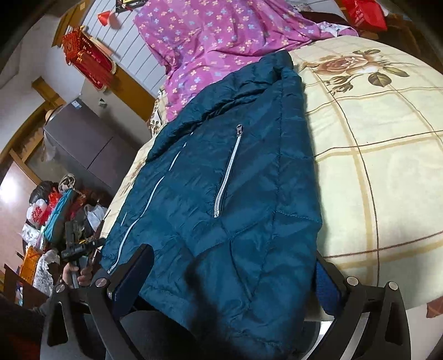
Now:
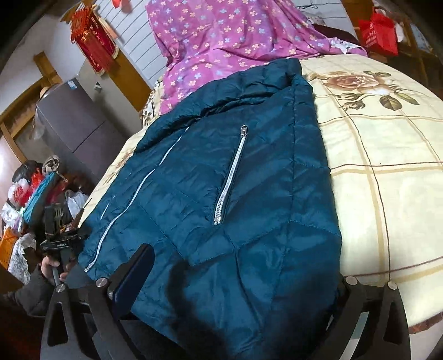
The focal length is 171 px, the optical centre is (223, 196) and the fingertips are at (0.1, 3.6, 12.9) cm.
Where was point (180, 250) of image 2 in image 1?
[187, 243]
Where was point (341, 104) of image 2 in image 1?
[330, 89]
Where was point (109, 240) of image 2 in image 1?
[128, 243]
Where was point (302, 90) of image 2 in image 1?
[290, 82]
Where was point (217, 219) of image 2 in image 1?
[216, 212]
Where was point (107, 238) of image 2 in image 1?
[127, 241]
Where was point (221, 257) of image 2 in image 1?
[218, 246]
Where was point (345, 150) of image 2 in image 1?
[331, 134]
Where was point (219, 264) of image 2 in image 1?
[216, 251]
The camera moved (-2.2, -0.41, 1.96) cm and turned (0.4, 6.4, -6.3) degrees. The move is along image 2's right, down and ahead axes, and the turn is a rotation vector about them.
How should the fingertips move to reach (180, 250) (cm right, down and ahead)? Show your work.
In image 1: (187, 243)
Lens distortion: too large to triangulate
Estimated depth ≈ 14.6 cm
Right of the camera ≈ -3.9 cm
Down from the camera ≈ 4.8 cm
Offset = (right, down, depth) - fingertips = (-3.9, 4.8, 14.6) - (0.1, 3.6, 12.9) = (-4.0, 1.2, 1.7) cm
Between the fingers? maybe
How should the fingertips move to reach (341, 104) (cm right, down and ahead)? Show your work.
In image 1: (330, 89)
Lens distortion: too large to triangulate
Estimated depth ≈ 19.1 cm
Right of the camera ≈ 18.6 cm
Down from the camera ≈ -14.5 cm
Offset = (right, down, depth) - fingertips = (18.6, -14.5, 19.1) - (0.1, 3.6, 12.9) = (18.5, -18.1, 6.2) cm
Between the fingers? no
